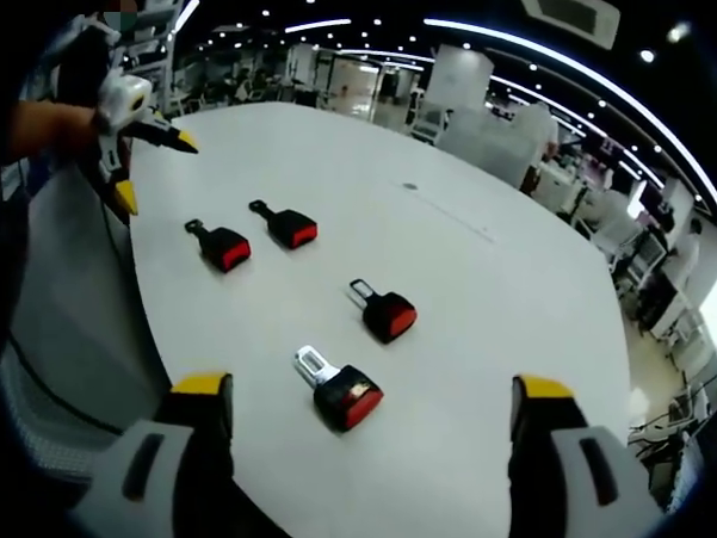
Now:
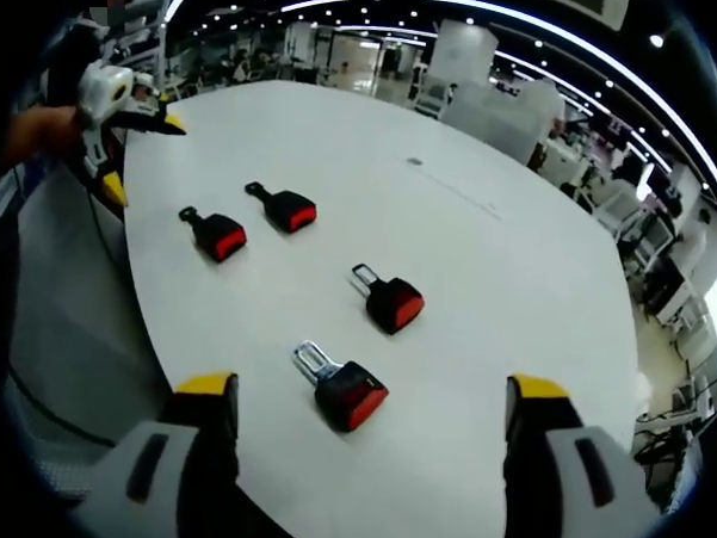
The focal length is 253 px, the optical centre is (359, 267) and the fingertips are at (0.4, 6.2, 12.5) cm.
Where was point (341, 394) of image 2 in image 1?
[338, 396]
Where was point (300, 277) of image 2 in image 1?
[300, 289]
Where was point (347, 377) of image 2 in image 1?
[345, 380]
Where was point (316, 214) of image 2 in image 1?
[317, 232]
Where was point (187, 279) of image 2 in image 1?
[192, 287]
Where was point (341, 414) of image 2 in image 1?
[339, 415]
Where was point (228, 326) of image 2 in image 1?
[231, 331]
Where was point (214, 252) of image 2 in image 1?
[220, 262]
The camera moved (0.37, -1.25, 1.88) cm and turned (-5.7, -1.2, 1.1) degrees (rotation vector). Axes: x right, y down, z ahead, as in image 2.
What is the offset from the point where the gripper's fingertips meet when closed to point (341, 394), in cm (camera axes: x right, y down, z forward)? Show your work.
In image 1: (338, 396)
Lens distortion: small
Without the rotation = (338, 396) rotated by (5.7, 1.2, -1.1) degrees = (346, 366)
Shift in y = 366 - 394 = -28 px
Pixels from centre = 366 - 267 = 99 px
Depth = (focal length * move down - pixels from centre * move ahead) / shift = (253 * (-1.25) - 99 * 1.88) / (-28) = (-316.25 - 186.12) / (-28) = -502.37 / (-28) = 17.9 cm
Right of the camera ~ -1.4 cm
Down from the camera ~ 9.9 cm
From the fingertips = (right, down, depth) - fingertips = (-1.4, 9.9, 17.9) - (0.4, 6.2, 12.5) = (-1.8, 3.7, 5.4) cm
If I closed now, would that point be between the fingertips? no
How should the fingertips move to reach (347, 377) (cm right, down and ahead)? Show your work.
In image 1: (345, 380)
Lens distortion: small
Without the rotation = (345, 380) rotated by (5.7, 1.2, -1.1) degrees = (353, 351)
Shift in y = 351 - 377 = -26 px
Pixels from centre = 351 - 267 = 84 px
Depth = (focal length * move down - pixels from centre * move ahead) / shift = (253 * (-1.25) - 84 * 1.88) / (-26) = (-316.25 - 157.92) / (-26) = -474.17 / (-26) = 18.2 cm
Right of the camera ~ -0.9 cm
Down from the camera ~ 8.5 cm
From the fingertips = (right, down, depth) - fingertips = (-0.9, 8.5, 18.2) - (0.4, 6.2, 12.5) = (-1.3, 2.3, 5.7) cm
If I closed now, would that point be between the fingertips? no
